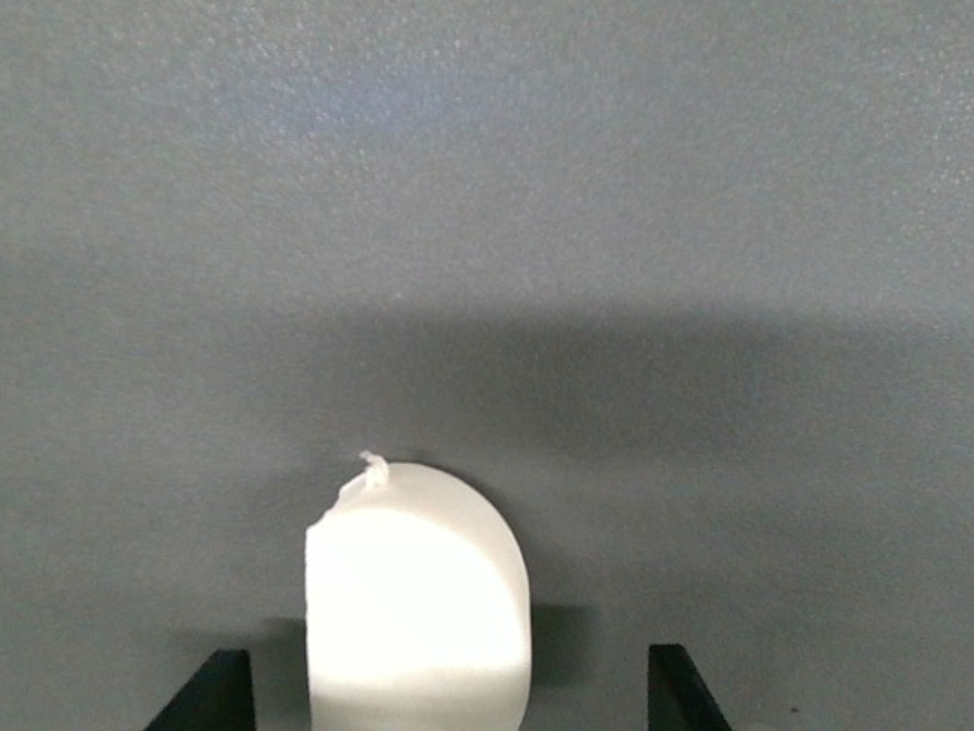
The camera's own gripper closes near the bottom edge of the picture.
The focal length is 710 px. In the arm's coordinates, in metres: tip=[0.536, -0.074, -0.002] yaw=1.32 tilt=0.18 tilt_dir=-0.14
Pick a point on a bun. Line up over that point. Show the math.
Bun: pixel (418, 636)
Spot straight below the gripper: (453, 695)
Gap right in the image ≈ -0.004 m
Gap up in the image ≈ 0.033 m
Image right, in the arm's axes = (cos(yaw), sin(yaw)) = (cos(1.32), sin(1.32)) = (0.248, 0.969)
Image up, in the arm's axes = (-sin(yaw), cos(yaw)) = (-0.969, 0.248)
Move = gap right × image right + gap up × image up = -0.004 × (0.248, 0.969) + 0.033 × (-0.969, 0.248) = (-0.033, 0.004) m
Goal = tip + move = (0.536, -0.074) + (-0.033, 0.004) = (0.503, -0.070) m
Length of the move = √((-0.033)² + 0.004²) = 0.033 m
Lined up to begin with (within 0.02 m)? 0.033 ≥ 0.02, so no
